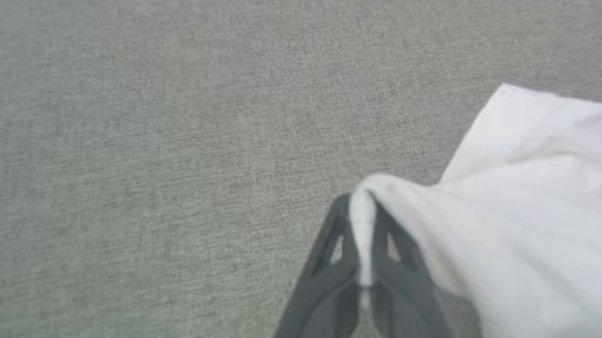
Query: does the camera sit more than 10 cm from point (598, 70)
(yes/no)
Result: Yes.
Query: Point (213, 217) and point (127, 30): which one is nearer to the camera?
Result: Point (213, 217).
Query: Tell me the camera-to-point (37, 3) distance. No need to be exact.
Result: 28 cm.
